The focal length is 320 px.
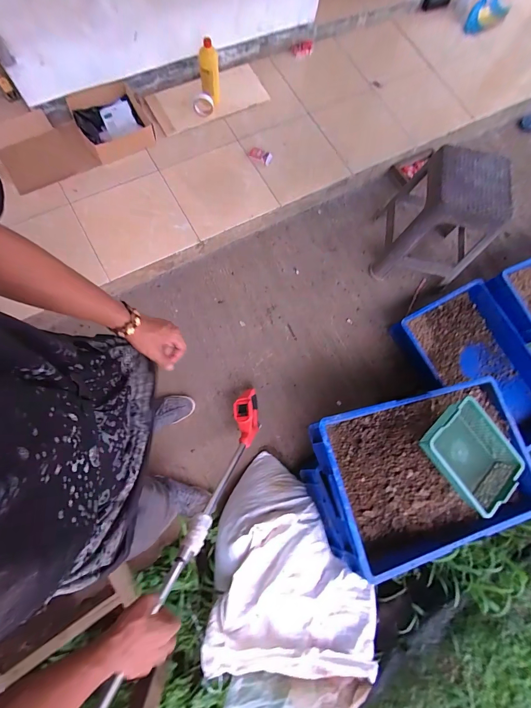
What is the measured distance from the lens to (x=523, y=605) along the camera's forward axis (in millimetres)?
1135

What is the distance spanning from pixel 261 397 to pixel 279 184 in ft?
3.264

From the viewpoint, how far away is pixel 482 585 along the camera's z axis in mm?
1068

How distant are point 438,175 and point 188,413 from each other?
1322mm

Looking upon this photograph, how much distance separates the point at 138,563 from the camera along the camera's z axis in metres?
1.110

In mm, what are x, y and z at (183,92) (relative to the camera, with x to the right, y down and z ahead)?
(-384, -1217, 1513)

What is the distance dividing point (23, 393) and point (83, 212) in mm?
1418

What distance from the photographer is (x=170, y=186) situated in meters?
1.456

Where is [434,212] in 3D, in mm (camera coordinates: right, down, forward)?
(651, -545, 1250)

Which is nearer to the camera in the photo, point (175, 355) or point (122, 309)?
point (122, 309)

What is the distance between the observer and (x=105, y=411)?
0.417 metres

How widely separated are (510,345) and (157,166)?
180.1 cm

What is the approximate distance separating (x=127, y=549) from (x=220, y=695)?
38.14 inches

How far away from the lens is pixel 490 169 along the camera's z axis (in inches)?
45.53

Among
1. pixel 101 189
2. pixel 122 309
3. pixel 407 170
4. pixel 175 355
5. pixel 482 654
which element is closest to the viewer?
pixel 122 309

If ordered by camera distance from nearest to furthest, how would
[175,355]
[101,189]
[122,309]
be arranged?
[122,309], [175,355], [101,189]

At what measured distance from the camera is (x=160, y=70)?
1.477 meters

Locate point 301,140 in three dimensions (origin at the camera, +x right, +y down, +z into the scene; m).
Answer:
(0.178, -1.068, 1.621)

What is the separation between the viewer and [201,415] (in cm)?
131.7

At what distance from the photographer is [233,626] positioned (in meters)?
0.999

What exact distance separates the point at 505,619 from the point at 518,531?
30.1cm

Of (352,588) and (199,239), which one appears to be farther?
(199,239)

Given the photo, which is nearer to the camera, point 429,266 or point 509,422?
point 509,422
